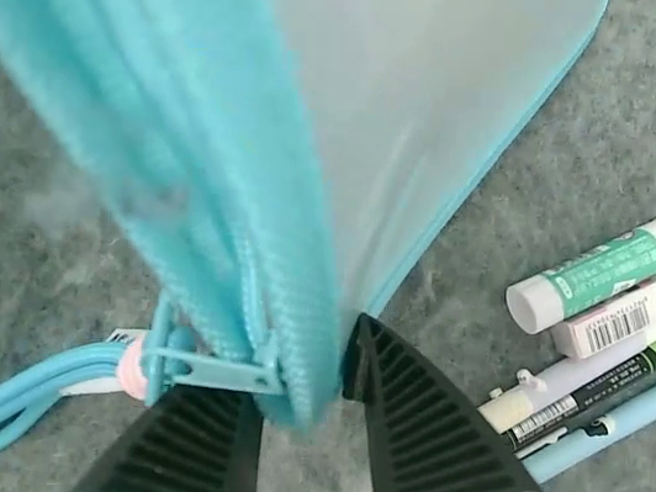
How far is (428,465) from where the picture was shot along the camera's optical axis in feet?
0.285

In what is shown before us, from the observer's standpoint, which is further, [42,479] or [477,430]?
[42,479]

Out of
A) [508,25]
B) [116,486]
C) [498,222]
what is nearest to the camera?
[116,486]

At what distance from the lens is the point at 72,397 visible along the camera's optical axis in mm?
188

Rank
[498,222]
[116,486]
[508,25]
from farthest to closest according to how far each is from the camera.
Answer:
[498,222]
[508,25]
[116,486]

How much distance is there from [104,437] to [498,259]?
154 millimetres

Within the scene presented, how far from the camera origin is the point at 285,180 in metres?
0.094

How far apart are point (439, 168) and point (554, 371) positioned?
10.1 cm

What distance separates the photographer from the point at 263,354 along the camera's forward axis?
0.103m

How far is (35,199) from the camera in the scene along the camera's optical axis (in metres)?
0.184

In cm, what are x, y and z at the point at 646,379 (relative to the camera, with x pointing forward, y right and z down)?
(22.9, 13.5, 5.6)

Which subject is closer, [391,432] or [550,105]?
[391,432]

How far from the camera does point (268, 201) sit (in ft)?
0.302

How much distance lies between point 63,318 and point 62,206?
0.120 feet

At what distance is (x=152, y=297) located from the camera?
0.191 meters

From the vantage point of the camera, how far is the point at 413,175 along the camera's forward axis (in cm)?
17.0

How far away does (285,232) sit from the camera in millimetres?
97

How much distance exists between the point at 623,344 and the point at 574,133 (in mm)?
88

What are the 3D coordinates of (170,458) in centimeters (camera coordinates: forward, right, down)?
(8.8, -2.4, 3.3)

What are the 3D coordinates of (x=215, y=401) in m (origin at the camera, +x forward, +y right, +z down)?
(0.102, -0.020, 0.028)

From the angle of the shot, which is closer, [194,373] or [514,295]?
[194,373]

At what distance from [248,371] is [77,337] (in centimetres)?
11.1

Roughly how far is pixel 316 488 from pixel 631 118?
0.626 feet
